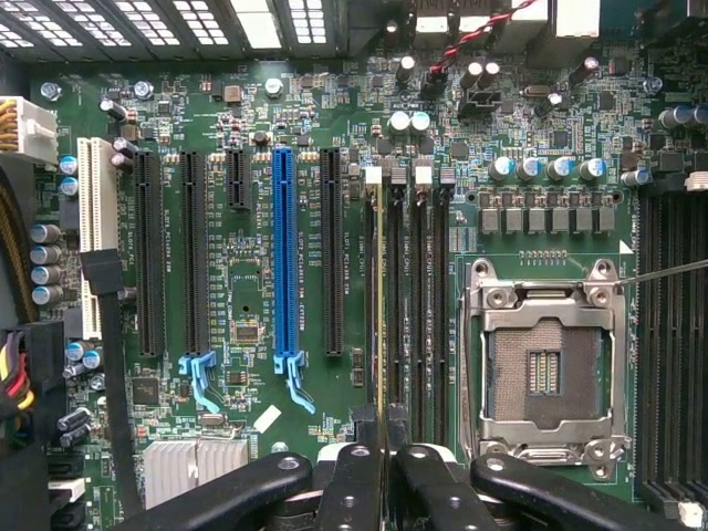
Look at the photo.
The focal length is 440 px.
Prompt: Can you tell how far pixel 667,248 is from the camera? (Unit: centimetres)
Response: 19.6 centimetres.

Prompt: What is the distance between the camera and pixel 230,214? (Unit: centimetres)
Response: 19.8 centimetres.

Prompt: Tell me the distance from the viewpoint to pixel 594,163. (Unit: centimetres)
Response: 19.0 centimetres.

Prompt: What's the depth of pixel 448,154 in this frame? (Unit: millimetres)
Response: 197 millimetres.

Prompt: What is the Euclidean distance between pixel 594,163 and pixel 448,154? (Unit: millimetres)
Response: 64 millimetres.

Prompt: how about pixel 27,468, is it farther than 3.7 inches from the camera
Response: Yes.

